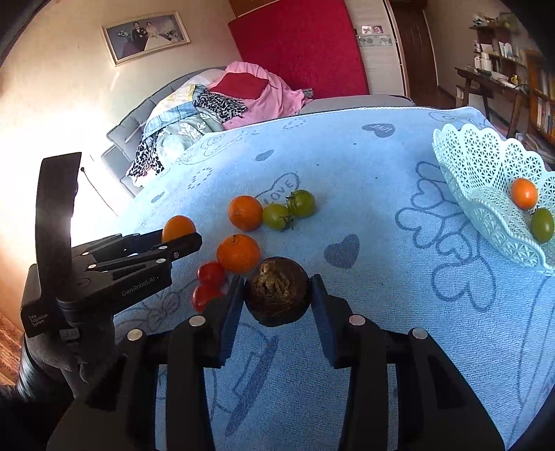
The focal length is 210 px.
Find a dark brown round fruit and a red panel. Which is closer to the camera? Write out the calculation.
Dark brown round fruit: at (278, 291), depth: about 10.9 cm
Red panel: at (298, 45), depth: about 211.1 cm
Comparison: 10.9 < 211.1
Closer: dark brown round fruit
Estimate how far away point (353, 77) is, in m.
2.170
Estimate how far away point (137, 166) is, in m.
1.340
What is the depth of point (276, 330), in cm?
14.9
